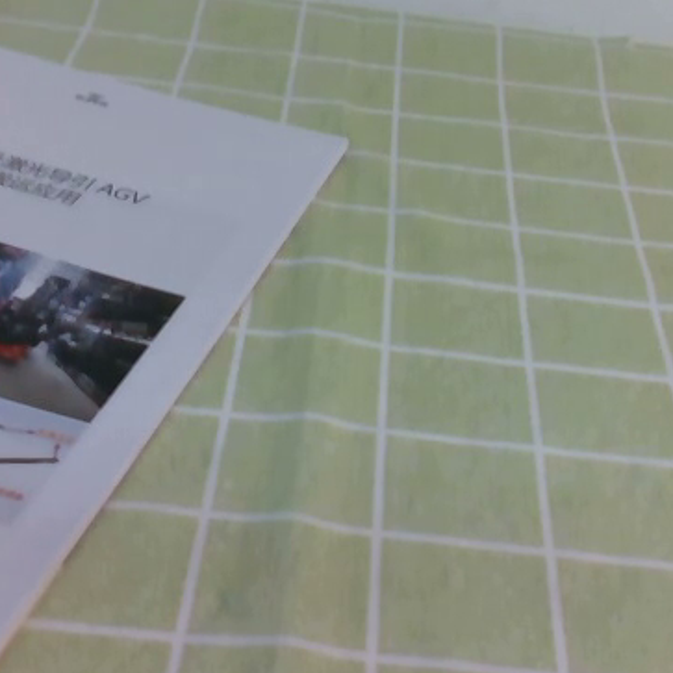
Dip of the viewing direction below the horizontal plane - 40°
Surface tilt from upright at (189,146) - 90°
